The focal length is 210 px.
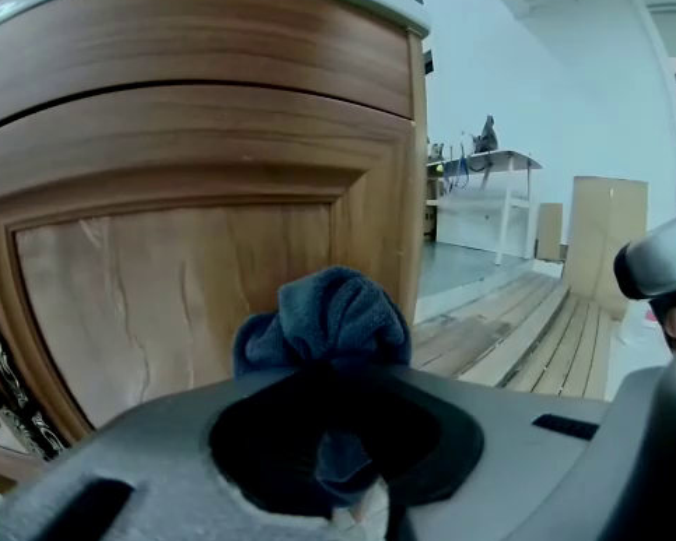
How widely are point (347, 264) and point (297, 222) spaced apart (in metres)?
0.04

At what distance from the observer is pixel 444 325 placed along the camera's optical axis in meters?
0.75

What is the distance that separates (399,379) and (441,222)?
2.43m

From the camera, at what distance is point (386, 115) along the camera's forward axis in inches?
3.83

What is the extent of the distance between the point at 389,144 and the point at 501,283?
141.0 cm

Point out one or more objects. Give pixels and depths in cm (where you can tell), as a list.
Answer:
- dark blue cloth (322, 318): 10.3 cm
- metal handles (3, 373)

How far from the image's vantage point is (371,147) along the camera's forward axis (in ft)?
0.32

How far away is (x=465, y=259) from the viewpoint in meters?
1.42

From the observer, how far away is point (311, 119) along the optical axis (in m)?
0.08

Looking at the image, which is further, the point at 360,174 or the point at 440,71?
the point at 440,71

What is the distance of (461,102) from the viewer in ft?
5.66

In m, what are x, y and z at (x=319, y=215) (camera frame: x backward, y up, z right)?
(-0.105, 0.028, -0.009)

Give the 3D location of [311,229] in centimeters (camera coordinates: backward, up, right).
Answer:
(-10.5, 2.1, -1.3)

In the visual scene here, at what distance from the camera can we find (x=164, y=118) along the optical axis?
5.7 cm

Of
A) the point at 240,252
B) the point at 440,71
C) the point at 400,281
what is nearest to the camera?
the point at 240,252

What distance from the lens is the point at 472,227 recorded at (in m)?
1.85

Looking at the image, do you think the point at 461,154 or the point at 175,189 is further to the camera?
the point at 461,154

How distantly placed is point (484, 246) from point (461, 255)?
1.541 ft
